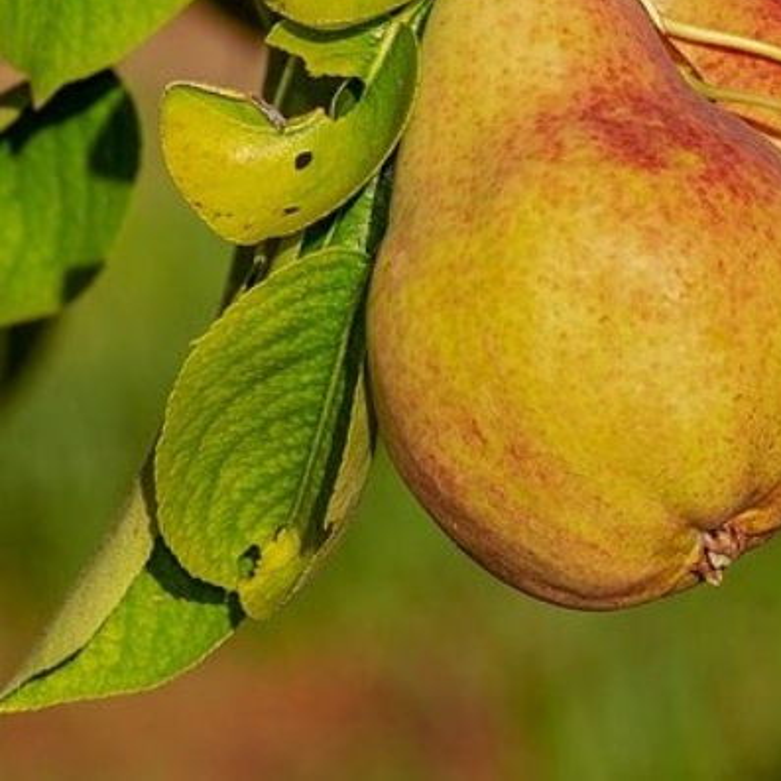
Query: Now find how far the dark green leaf @ (266, 429) is from the pear @ (604, 300). Use centimeters. Number only.
Result: 7.1
Query: At what distance from the camera does the dark green leaf @ (266, 429) appear, in centimeters? Number only.
Result: 60.7
Query: what is distance of the pear @ (604, 300) to the camera
Use centimeters. Number only.
Result: 56.1
